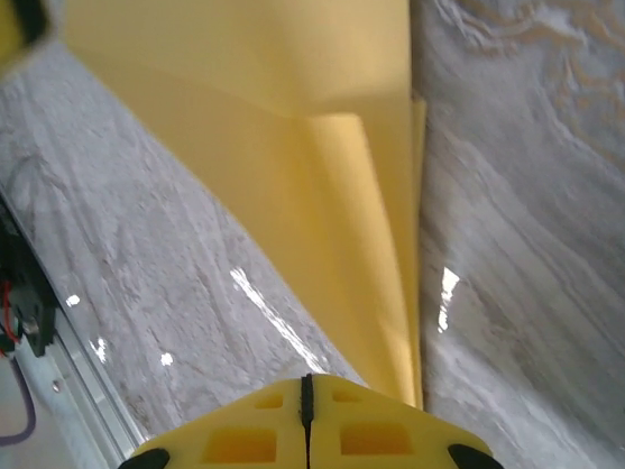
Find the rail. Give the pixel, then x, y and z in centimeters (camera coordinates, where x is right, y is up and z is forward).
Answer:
(88, 378), at (-15.4, -9.9, 29.6)

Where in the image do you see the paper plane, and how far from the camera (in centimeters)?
(278,75), 12.6 centimeters

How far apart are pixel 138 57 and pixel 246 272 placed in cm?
9.7

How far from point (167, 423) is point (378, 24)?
21.1cm

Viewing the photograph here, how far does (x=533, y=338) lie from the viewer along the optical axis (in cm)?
9.5

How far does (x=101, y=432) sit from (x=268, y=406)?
0.905ft

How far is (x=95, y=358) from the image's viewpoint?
0.914 ft

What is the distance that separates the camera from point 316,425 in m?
0.069

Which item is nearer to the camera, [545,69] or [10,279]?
[545,69]

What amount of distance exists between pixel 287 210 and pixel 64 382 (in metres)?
0.290

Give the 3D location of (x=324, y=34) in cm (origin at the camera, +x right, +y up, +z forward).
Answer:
(0.3, 5.1, 11.2)

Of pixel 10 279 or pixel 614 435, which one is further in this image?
pixel 10 279

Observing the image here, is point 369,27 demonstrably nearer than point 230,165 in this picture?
Yes

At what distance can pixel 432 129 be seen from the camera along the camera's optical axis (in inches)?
4.05

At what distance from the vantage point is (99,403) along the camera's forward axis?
289 mm

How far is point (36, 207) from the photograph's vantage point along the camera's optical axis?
0.313 metres

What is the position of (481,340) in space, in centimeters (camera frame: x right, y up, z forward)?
(4.0, -2.5, 10.3)

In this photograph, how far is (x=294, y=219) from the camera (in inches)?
5.28

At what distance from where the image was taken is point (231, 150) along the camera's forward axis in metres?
0.148

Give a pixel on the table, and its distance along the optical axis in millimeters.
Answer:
(548, 187), 89 millimeters
